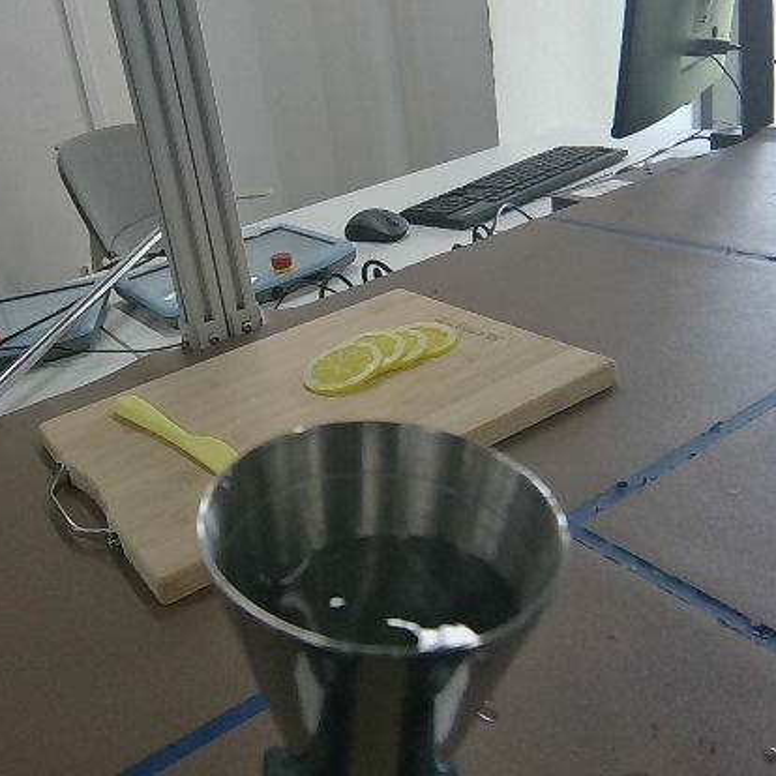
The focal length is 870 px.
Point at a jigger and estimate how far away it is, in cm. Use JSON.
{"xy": [385, 559], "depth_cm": 20.6}
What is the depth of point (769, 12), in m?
1.16
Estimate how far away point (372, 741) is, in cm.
17.1
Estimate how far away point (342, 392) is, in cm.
59.0
